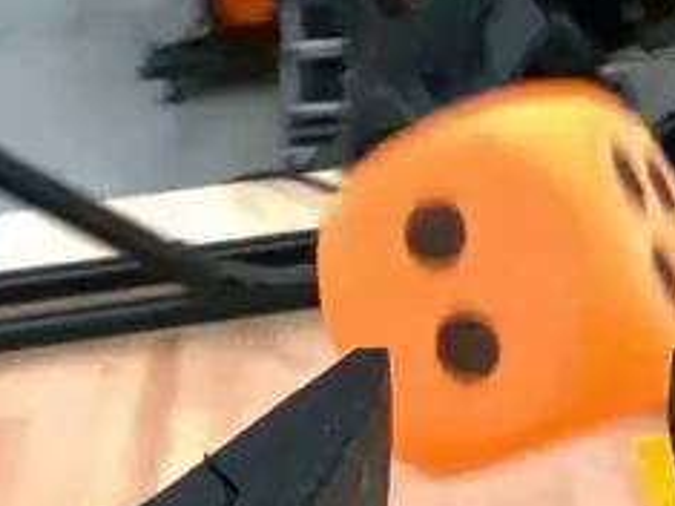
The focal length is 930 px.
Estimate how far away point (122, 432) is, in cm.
59.5
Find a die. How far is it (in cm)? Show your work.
Pixel: (512, 248)
Opposite edges: (457, 106), (567, 436)
Size in the image = √((567 − 457)² + (436 − 106)²) = 348 px
Actual size ≈ 7.9 cm
Distance from the camera = focal length × actual size / size in the image = 930 × 7.9 / 348 = 21.1 cm
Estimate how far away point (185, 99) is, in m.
2.69
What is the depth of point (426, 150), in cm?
21.8
